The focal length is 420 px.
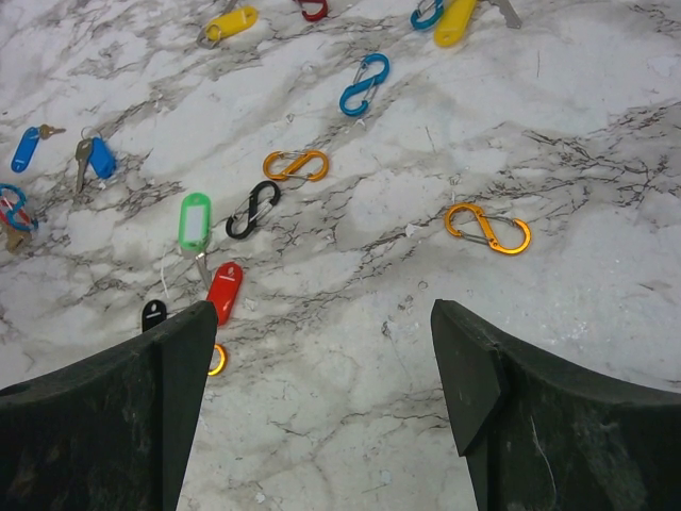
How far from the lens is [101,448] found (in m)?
0.076

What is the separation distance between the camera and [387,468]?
0.242 metres

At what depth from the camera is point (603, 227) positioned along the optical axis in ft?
0.774

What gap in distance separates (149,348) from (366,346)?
0.586 ft

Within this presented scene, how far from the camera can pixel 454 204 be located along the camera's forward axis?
0.860ft

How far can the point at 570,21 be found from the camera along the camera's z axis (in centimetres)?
27.1

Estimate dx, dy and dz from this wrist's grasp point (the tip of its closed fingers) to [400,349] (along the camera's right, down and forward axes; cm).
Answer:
(4.2, 3.8, 10.6)

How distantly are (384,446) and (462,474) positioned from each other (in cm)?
4.5

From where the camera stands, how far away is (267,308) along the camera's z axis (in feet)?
0.953

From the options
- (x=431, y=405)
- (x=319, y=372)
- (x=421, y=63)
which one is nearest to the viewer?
(x=431, y=405)

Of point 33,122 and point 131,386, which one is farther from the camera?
point 33,122

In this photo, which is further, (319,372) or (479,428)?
(319,372)

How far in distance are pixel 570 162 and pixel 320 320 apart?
7.20 inches

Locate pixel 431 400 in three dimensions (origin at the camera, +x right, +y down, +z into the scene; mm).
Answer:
(52, 83, 243)

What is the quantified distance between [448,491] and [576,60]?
272 mm

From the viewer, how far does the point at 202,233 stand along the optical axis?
315mm

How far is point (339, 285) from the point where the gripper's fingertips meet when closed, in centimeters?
12.9

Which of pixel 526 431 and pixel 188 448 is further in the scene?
pixel 188 448

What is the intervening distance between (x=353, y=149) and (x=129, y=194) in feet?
0.660

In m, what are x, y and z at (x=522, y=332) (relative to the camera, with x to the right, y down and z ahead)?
(0.102, 0.043, 0.236)

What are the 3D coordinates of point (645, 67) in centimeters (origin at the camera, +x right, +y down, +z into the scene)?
(18.3, -11.4, 25.0)

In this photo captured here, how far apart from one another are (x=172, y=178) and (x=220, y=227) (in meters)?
0.070

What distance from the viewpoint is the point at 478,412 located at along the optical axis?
0.334 ft

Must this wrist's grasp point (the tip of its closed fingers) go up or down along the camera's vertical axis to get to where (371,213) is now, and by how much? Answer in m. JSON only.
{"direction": "up", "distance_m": 0.048}

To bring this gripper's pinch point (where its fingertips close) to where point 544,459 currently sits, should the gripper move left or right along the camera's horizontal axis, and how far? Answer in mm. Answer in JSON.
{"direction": "right", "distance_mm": 41}

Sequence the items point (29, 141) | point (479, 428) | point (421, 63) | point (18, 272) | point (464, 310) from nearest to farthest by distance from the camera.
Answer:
point (479, 428)
point (464, 310)
point (421, 63)
point (18, 272)
point (29, 141)

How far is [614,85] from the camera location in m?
0.253
